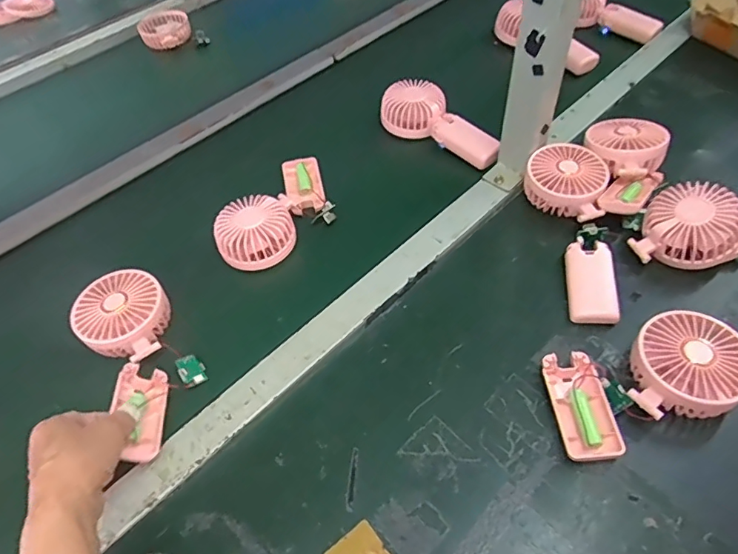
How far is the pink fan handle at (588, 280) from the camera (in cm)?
50.7
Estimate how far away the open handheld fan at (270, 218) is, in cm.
59.4
